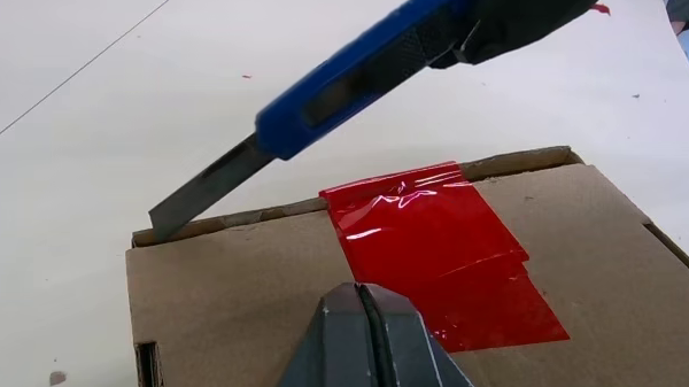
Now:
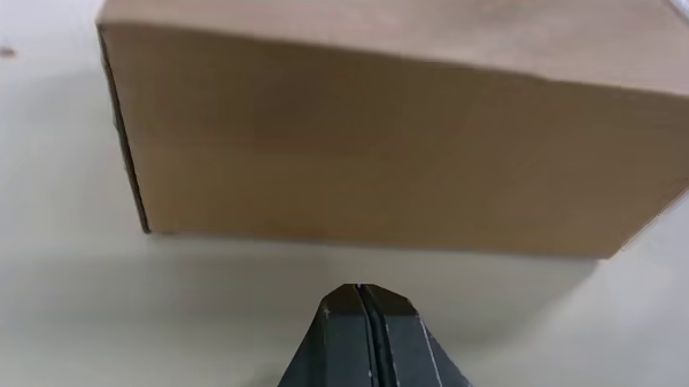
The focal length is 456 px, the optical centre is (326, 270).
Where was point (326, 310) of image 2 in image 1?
on the gripper
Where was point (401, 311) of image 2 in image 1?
on the gripper
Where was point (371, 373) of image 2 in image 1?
on the gripper
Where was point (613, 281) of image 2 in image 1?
out of view
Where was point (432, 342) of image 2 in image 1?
on the gripper
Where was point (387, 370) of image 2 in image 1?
on the gripper
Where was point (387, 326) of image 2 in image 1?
on the gripper
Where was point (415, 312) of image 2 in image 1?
on the gripper
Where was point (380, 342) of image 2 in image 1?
on the gripper
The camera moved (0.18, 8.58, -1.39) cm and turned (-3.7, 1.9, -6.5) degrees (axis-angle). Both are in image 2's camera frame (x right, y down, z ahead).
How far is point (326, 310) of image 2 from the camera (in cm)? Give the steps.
Same point in image 1: it moves with the camera, so can't triangulate
Depth ≈ 7.5 cm
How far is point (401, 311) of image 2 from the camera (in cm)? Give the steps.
Same point in image 1: it moves with the camera, so can't triangulate
Depth ≈ 7.5 cm
